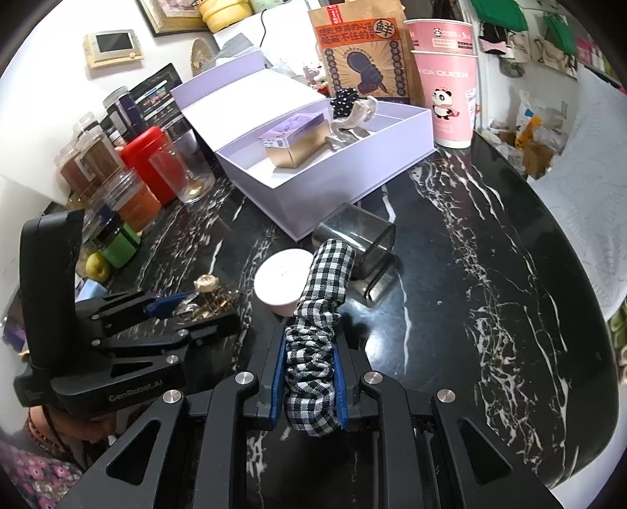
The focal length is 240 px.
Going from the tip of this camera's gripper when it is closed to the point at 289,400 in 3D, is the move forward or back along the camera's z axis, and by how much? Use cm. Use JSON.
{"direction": "back", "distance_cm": 4.2}

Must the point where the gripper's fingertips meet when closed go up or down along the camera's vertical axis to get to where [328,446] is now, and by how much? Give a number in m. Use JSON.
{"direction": "down", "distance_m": 0.065}

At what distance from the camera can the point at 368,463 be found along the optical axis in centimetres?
9.7

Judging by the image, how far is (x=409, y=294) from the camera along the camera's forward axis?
0.508ft

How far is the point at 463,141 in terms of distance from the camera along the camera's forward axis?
0.779 feet

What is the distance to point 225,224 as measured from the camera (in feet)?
0.928

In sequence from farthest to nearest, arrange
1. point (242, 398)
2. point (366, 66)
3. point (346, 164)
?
point (366, 66) → point (346, 164) → point (242, 398)

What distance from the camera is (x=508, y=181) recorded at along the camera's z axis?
188 millimetres

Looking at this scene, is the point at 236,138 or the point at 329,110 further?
the point at 329,110

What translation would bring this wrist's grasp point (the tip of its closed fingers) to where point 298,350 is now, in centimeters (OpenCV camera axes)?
(-0.6, -0.1, -3.1)

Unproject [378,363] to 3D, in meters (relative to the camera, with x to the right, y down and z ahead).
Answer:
(0.042, 0.058, 0.133)

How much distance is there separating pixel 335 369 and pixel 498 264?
149 mm

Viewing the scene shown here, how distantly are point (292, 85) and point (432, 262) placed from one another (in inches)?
17.08

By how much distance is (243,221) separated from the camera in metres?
0.274

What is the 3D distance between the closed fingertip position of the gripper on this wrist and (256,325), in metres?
0.064

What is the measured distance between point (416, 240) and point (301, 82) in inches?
17.40

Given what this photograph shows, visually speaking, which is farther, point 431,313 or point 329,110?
point 329,110

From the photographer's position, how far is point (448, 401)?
0.060 meters

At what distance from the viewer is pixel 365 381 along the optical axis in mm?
77

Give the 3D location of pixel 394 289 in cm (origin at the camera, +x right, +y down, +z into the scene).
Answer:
(6.0, 1.5, 16.1)

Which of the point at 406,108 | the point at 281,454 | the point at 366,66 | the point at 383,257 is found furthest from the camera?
the point at 366,66

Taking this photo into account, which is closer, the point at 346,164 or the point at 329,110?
the point at 346,164

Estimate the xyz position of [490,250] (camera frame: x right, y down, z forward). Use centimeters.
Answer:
(14.4, -1.3, 15.1)

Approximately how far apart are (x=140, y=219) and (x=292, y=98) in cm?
34.6

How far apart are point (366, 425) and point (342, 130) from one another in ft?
0.960

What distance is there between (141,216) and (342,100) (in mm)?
364

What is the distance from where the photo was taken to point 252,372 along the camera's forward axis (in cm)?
8.1
